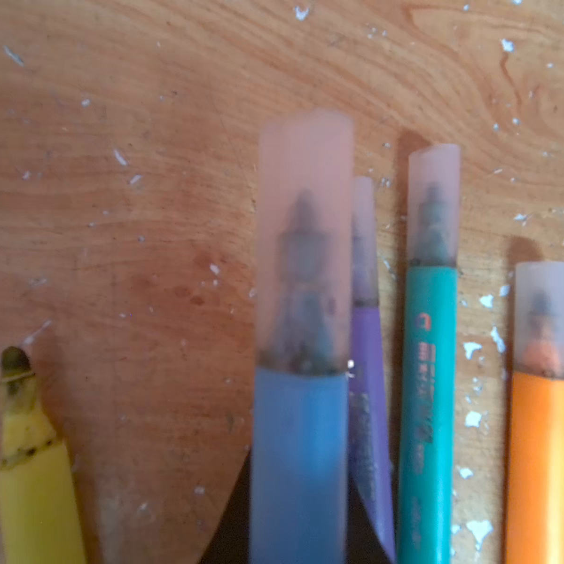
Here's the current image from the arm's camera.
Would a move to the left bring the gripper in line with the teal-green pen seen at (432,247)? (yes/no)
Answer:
no
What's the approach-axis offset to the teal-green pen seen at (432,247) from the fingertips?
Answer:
~2.9 cm
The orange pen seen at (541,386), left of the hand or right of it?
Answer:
right
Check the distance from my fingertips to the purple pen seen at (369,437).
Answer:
~2.5 cm
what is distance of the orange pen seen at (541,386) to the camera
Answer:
~10.4 cm
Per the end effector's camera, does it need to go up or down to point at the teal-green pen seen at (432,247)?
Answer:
up
